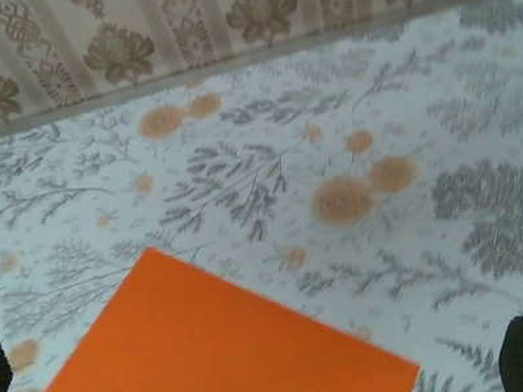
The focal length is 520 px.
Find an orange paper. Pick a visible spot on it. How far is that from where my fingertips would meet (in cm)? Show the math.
Where the fingertips would meet: pixel (257, 350), depth ≈ 9.3 cm
Orange paper: pixel (196, 372), depth ≈ 30.3 cm
Ahead = object depth − fingertip depth = 30.3 − 9.3 = 21.0 cm
Right of the fingertips ≈ -3.3 cm
Down from the fingertips ≈ 9.4 cm
Distance = √(ahead² + right² + down²) = √(21.0² + (-3.3)² + 9.4²) = 23.2 cm
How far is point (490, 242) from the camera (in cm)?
31.4
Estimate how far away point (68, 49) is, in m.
0.477
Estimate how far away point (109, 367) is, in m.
0.317
